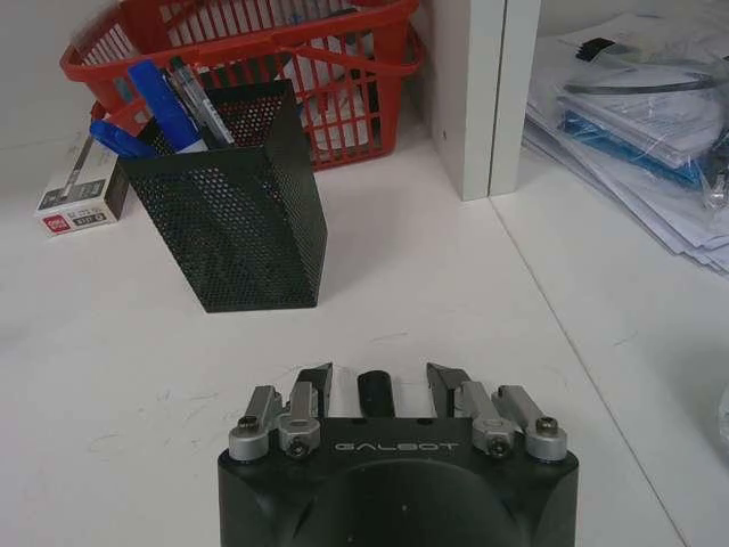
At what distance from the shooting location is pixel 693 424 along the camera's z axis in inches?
7.66

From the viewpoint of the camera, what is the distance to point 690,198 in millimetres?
266

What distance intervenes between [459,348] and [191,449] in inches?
5.68

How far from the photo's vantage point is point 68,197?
35.0cm

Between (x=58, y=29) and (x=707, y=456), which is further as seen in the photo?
(x=58, y=29)

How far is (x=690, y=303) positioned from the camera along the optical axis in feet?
0.777

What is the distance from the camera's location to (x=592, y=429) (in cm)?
19.9

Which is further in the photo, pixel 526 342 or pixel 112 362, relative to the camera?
pixel 112 362

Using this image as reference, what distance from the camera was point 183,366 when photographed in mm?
251

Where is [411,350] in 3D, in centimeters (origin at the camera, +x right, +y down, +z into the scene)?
(2.8, 4.0, 23.9)

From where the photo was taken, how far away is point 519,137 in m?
0.287

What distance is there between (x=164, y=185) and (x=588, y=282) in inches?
9.14

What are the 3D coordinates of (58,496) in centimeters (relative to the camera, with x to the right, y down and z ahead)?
(-14.2, 10.4, 20.9)

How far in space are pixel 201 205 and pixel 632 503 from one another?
0.747ft

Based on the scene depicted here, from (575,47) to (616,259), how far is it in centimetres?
25.1

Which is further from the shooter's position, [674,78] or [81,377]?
[674,78]

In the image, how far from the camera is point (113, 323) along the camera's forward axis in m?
0.281
